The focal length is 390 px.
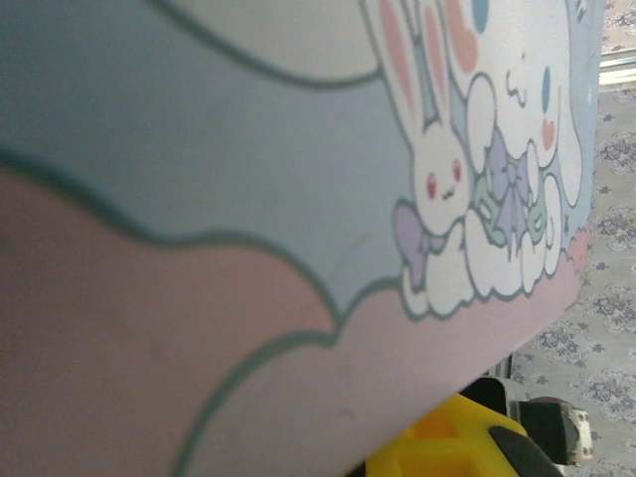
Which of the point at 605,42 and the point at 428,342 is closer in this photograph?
the point at 428,342

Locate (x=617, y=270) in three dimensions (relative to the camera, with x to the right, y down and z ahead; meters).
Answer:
(0.418, 0.045, 0.546)

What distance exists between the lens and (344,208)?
0.165 ft

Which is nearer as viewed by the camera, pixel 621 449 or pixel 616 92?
pixel 621 449

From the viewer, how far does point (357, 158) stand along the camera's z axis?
0.051m

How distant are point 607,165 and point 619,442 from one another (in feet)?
1.269

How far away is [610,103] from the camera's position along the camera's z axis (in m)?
0.597

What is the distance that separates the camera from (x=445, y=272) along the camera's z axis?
0.210 ft

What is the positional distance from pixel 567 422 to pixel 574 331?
0.472 meters

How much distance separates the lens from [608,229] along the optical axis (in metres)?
0.562

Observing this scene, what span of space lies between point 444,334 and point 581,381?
61.0 centimetres

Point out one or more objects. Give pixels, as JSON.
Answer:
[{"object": "tin", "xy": [248, 199]}]

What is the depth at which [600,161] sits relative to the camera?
0.587m

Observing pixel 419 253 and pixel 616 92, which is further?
pixel 616 92

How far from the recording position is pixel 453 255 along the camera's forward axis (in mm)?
65

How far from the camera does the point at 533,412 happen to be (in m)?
0.165

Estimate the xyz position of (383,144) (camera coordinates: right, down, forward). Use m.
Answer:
(0.008, -0.013, 0.054)
